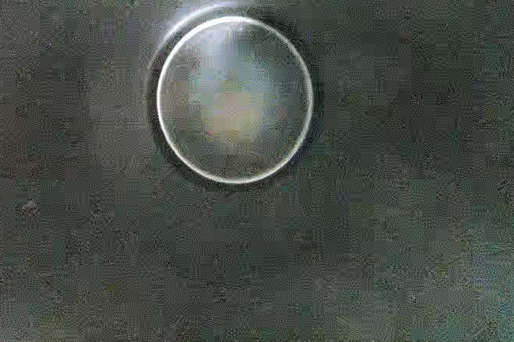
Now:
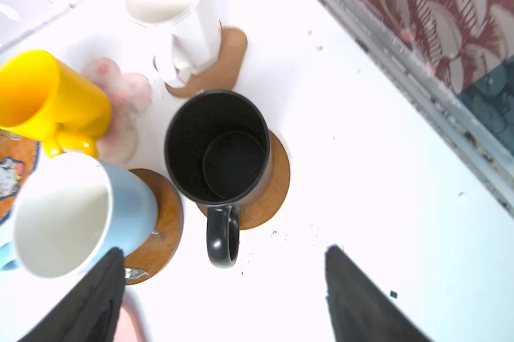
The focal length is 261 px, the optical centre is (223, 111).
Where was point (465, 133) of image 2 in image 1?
out of view
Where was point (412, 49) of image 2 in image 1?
out of view
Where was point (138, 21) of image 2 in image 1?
out of view
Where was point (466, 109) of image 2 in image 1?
out of view
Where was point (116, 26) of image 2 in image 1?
out of view
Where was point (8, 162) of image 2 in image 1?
out of view
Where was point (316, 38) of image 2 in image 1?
out of view
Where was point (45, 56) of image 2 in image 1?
out of view
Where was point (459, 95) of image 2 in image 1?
out of view
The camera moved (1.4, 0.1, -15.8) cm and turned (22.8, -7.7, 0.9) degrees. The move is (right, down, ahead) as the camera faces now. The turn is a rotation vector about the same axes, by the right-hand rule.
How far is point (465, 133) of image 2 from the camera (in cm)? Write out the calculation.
Same point in image 1: out of view, so can't triangulate
Depth ≈ 29.6 cm
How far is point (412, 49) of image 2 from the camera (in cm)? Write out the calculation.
Same point in image 1: out of view, so can't triangulate
Depth ≈ 32.9 cm
